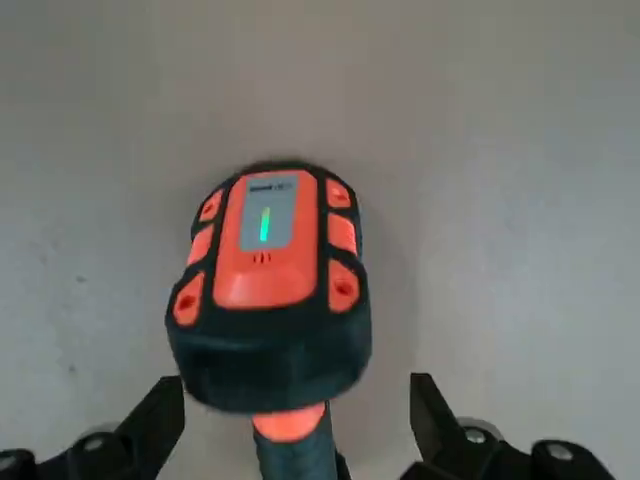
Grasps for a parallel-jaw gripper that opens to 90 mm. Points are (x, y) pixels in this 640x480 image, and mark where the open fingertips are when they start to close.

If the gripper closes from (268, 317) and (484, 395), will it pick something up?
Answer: No

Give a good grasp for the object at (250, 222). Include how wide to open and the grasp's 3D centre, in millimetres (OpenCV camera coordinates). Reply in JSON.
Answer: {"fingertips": [[150, 284], [398, 275]], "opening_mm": 86, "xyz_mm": [-16, 13, 134]}

